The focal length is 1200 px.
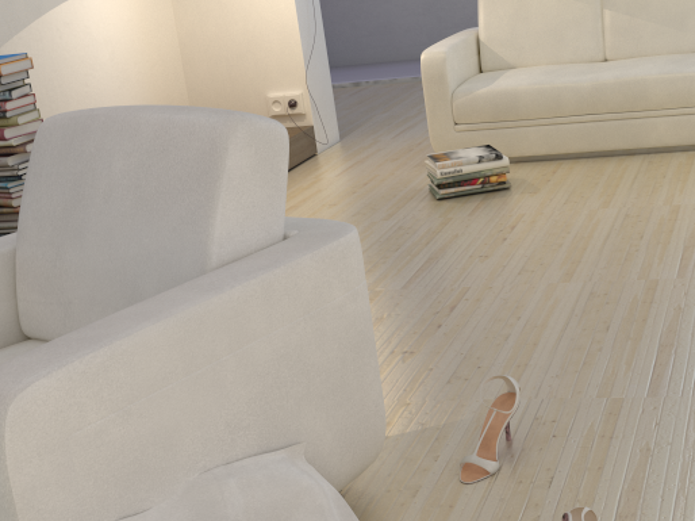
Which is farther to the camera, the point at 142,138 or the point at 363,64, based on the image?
the point at 363,64

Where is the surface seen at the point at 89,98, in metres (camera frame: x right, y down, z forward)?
(-1.21, -0.77, 5.80)

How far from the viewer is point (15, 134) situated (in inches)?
180

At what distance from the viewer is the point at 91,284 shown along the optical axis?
2.52m

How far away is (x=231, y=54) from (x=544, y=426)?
4.19 meters

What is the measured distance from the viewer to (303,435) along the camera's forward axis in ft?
7.60

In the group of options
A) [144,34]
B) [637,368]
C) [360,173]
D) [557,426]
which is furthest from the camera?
[144,34]

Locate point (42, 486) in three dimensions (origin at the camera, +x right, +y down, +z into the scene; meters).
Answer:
(-0.45, 0.34, 1.88)

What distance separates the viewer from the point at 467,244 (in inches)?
172

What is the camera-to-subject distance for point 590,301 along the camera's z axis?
355 cm

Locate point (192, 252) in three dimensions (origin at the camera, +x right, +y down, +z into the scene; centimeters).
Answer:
(-29, -2, 234)

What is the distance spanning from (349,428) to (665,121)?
10.9 feet

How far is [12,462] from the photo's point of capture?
1839 millimetres

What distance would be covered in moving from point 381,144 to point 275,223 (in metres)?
4.20

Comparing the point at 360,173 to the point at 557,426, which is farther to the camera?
the point at 360,173

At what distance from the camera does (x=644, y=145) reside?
535 centimetres

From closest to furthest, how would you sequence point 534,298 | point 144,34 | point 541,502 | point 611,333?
1. point 541,502
2. point 611,333
3. point 534,298
4. point 144,34

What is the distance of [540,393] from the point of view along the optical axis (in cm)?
295

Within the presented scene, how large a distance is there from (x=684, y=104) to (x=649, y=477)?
3135mm

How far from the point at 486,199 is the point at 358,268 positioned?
262 centimetres

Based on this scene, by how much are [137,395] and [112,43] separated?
14.0 ft

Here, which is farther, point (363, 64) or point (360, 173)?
point (363, 64)

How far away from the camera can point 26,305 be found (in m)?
2.68
